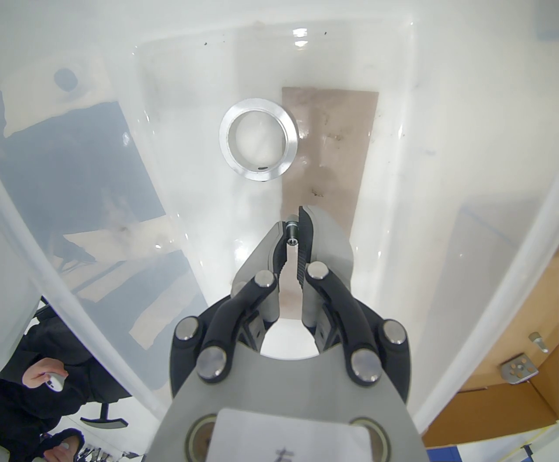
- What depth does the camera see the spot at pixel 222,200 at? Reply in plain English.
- Estimated at 166 millimeters.
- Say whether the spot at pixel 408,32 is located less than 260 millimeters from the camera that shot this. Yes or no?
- Yes.
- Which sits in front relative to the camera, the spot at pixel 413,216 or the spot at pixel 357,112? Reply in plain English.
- The spot at pixel 357,112 is closer.
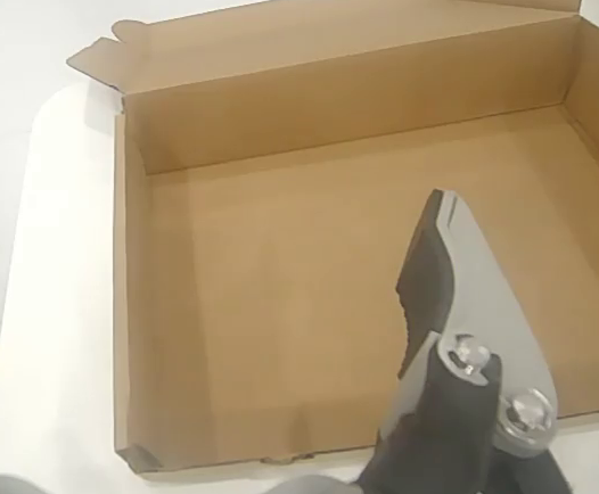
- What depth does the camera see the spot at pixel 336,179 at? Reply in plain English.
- Estimated at 396 millimeters.
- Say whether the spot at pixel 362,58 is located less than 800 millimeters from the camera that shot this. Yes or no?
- Yes.
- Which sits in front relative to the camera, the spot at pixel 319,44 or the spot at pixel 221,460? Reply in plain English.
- The spot at pixel 221,460 is closer.
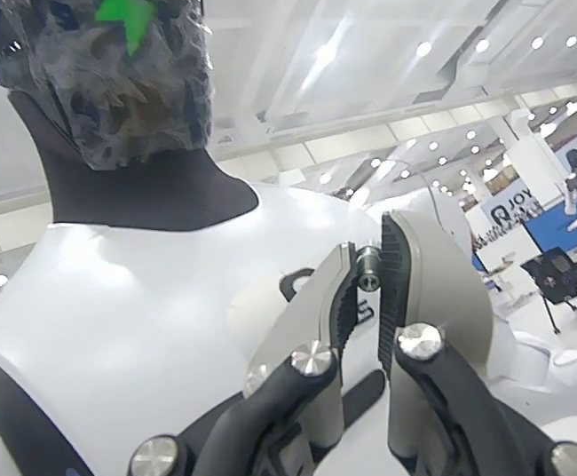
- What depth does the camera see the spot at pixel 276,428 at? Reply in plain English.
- Estimated at 78 millimeters.
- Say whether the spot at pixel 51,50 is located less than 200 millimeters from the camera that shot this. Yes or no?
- No.
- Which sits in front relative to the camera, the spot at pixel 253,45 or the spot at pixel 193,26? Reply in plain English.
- The spot at pixel 193,26 is closer.
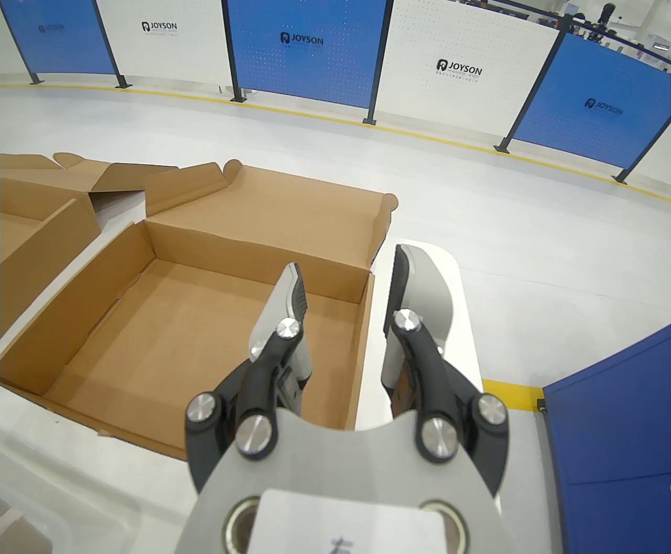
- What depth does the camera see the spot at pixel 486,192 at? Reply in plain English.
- Estimated at 2162 millimeters.
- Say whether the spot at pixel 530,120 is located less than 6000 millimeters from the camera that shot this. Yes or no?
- Yes.
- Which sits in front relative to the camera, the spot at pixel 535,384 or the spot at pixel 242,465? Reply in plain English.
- The spot at pixel 242,465 is closer.
